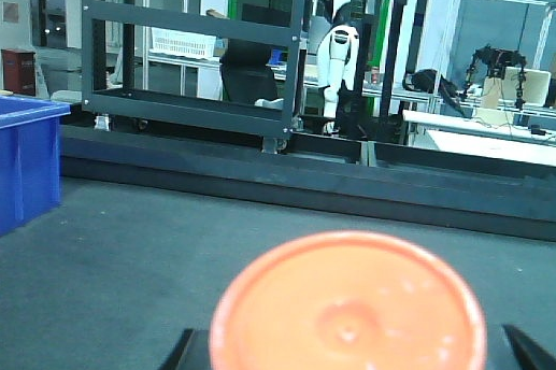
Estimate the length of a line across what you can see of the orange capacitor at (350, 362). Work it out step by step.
True span: about 4.3 cm
Opposite edges: (211, 362), (484, 362)
Span in the image = 484 - 211 = 273 px
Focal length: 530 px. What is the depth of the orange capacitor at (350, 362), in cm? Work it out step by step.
Distance from the camera = focal length * true span / span in the image = 530 * 4.3 / 273 = 8.3 cm
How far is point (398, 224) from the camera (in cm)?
105.7
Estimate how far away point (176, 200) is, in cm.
102.5
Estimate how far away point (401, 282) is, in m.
0.095
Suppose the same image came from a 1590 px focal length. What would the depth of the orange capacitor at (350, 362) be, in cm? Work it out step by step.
Distance from the camera = focal length * true span / span in the image = 1590 * 4.3 / 273 = 25.0 cm
